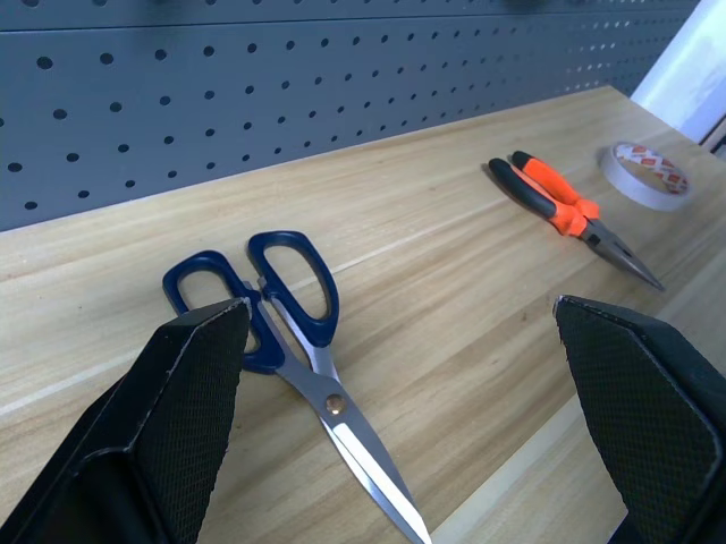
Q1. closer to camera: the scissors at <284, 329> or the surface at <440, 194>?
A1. Pretty sure it's the scissors at <284, 329>.

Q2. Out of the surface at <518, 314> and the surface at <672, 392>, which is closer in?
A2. I'd say the surface at <672, 392>.

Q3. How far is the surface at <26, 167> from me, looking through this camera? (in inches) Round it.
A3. Roughly 9 inches from the viewpoint.

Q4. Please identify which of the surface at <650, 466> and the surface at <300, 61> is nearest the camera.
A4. The nearer one is the surface at <650, 466>.

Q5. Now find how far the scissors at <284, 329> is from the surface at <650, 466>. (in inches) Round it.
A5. roughly 8 inches

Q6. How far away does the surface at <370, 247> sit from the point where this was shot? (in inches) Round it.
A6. 12 inches, roughly.

